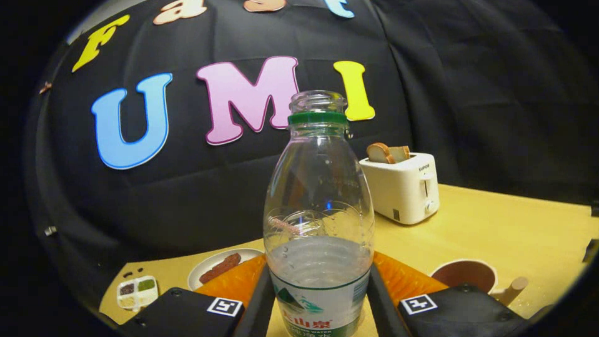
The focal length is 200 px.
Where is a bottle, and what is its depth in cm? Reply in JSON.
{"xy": [319, 208], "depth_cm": 9.1}
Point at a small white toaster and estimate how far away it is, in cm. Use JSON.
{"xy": [402, 181], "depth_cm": 39.8}
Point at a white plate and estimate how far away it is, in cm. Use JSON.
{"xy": [247, 253], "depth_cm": 41.3}
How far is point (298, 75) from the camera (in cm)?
64.1
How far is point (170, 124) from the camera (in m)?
0.449
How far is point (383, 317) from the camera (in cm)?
6.7
